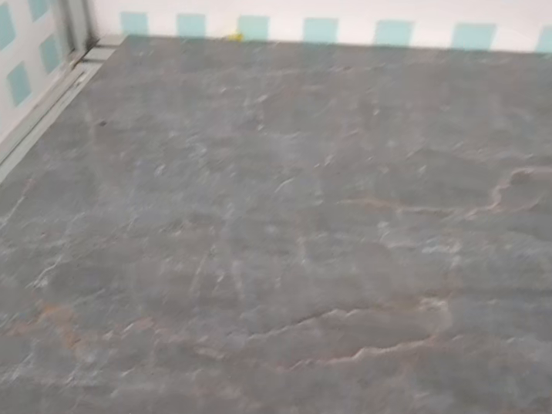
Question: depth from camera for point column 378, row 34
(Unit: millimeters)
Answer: 495 mm

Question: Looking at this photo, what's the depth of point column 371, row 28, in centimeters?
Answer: 49.4 cm

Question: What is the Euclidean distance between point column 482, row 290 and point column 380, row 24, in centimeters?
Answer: 28.7 cm

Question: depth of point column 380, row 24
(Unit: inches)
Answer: 19.3 in

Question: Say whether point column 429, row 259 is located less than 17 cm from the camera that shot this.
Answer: no

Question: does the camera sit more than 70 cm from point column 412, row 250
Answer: no

